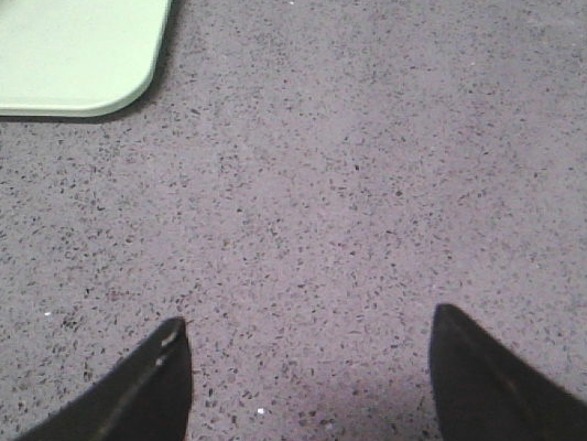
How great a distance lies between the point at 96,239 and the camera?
267mm

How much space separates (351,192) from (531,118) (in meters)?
0.12

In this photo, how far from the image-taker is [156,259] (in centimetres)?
26.0

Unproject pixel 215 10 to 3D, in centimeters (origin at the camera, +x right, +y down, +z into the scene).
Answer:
(-5.2, -13.8, 35.6)

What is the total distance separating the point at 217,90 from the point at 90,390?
25.4cm

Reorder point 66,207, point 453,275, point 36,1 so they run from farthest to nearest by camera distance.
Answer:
point 36,1, point 66,207, point 453,275

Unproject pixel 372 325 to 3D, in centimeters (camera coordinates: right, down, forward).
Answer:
(3.5, 4.6, 24.1)

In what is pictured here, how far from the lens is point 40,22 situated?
0.35 metres

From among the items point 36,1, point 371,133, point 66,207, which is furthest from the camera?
point 36,1

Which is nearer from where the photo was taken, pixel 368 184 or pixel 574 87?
pixel 368 184

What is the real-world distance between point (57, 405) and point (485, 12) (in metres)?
0.33

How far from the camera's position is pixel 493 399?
81 millimetres

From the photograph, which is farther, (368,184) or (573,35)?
(573,35)

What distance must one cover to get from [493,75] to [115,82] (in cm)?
22.4

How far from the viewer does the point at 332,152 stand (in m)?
0.29

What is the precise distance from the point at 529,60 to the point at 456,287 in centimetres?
16.4

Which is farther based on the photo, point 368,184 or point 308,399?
point 368,184

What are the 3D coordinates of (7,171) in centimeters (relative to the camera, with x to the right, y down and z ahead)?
(-15.0, -2.6, 28.9)

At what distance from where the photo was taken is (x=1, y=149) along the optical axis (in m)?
0.30

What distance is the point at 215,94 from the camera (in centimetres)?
31.6

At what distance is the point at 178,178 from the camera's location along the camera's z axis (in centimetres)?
28.5

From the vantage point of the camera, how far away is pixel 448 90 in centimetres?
31.5

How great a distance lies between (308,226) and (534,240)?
0.11 m
